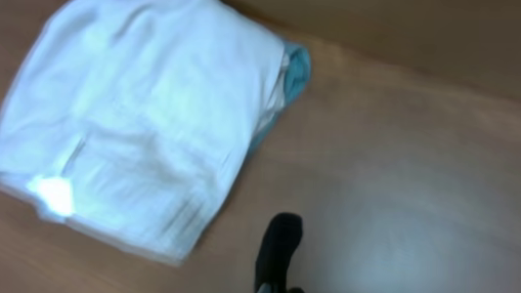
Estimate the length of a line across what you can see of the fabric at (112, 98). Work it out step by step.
Actual span ≈ 24.9 cm
Edges: (30, 52), (238, 169)
Apparent span = sqrt((238 - 30)^2 + (169 - 52)^2) = 239 px
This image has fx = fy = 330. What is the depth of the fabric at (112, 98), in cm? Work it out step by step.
Depth = focal length * actual span / apparent span = 330 * 24.9 / 239 = 34.4 cm
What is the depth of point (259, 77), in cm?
34.8
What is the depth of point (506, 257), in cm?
36.2
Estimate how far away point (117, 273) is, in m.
0.394
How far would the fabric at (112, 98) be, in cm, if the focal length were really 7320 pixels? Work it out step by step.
Depth = focal length * actual span / apparent span = 7320 * 24.9 / 239 = 762.6 cm
